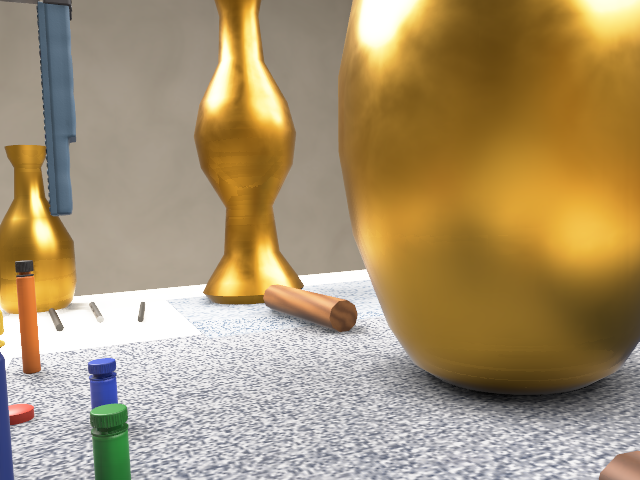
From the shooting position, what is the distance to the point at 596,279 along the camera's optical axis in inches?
16.94

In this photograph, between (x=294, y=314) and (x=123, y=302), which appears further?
(x=123, y=302)

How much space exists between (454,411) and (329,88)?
2723mm

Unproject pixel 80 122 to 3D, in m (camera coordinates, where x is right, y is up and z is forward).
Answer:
(-1.058, 0.519, 2.583)

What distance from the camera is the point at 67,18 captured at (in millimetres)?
333

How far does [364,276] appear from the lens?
1.45 metres

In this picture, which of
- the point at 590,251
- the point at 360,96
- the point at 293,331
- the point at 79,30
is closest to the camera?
the point at 590,251

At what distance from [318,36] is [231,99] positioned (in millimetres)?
2096

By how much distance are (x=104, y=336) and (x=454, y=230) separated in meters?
0.60

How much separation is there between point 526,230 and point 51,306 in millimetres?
974

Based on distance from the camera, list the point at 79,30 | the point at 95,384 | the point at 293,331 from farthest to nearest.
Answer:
the point at 79,30
the point at 293,331
the point at 95,384

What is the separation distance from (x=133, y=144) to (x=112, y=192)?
0.785ft

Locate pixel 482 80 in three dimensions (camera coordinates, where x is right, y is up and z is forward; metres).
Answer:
(0.115, 0.113, 0.412)

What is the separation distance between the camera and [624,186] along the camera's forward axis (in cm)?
41.4

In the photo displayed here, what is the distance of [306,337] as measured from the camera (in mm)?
766

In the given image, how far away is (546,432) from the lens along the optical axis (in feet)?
1.35

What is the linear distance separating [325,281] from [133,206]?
5.178ft

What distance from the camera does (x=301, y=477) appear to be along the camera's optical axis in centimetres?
36.1

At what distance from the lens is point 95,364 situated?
45.5cm

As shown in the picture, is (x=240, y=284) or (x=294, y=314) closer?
(x=294, y=314)

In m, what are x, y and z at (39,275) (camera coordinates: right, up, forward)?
(-0.525, -0.066, 1.095)

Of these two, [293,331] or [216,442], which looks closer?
[216,442]

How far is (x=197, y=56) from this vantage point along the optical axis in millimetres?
2768
